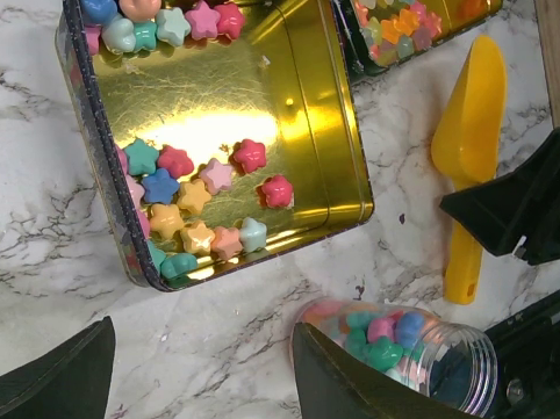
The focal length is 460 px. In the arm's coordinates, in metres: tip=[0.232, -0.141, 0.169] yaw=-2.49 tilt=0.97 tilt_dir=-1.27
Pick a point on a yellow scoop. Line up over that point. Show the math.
Yellow scoop: pixel (468, 130)
Going straight down, the gripper lands at: (101, 307)
Error right in the image ≈ 0.300 m
Error up in the image ≈ 0.145 m
Image right, in the arm's axes = (cos(yaw), sin(yaw)) = (cos(-2.49), sin(-2.49)) = (-0.795, -0.606)
Image up, in the arm's axes = (-sin(yaw), cos(yaw)) = (0.606, -0.795)
Move = error right × image right + error up × image up = 0.300 × (-0.795, -0.606) + 0.145 × (0.606, -0.795) = (-0.151, -0.297) m
New position = tip + move = (0.232, -0.141) + (-0.151, -0.297) = (0.081, -0.438) m
Length of the move = √((-0.151)² + (-0.297)²) = 0.333 m
Lined up before the move (within 0.02 m)? 0.333 ≥ 0.02, so no
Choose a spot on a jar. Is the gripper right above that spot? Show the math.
Jar: pixel (437, 356)
Going straight down, the gripper lands at: (101, 307)
Error right in the image ≈ 0.175 m
Error up in the image ≈ -0.029 m
Image right, in the arm's axes = (cos(yaw), sin(yaw)) = (cos(-2.49), sin(-2.49)) = (-0.795, -0.606)
Image up, in the arm's axes = (-sin(yaw), cos(yaw)) = (0.606, -0.795)
Move = error right × image right + error up × image up = 0.175 × (-0.795, -0.606) + (-0.029) × (0.606, -0.795) = (-0.157, -0.083) m
New position = tip + move = (0.232, -0.141) + (-0.157, -0.083) = (0.075, -0.224) m
Length of the move = √((-0.157)² + (-0.083)²) = 0.178 m
Lined up (within 0.02 m)? 0.178 ≥ 0.02, so no
